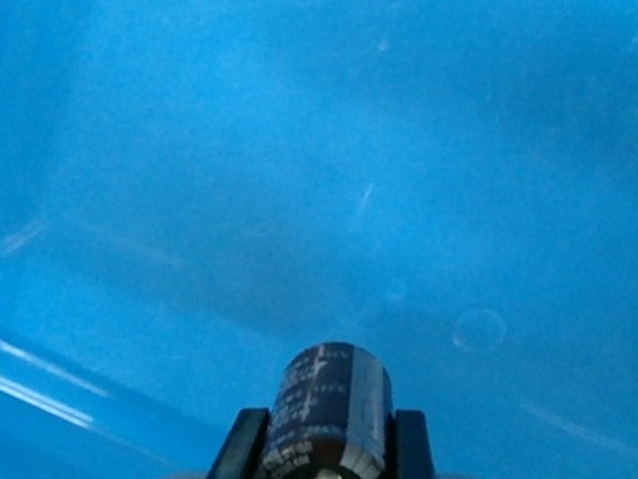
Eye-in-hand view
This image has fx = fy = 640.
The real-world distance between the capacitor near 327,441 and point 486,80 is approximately 10.4 cm.
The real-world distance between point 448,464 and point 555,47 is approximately 14.6 cm.
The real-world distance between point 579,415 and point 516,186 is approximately 8.4 cm.
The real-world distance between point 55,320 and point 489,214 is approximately 15.2 cm.
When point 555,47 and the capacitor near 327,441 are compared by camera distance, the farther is point 555,47.
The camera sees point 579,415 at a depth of 20.8 cm.
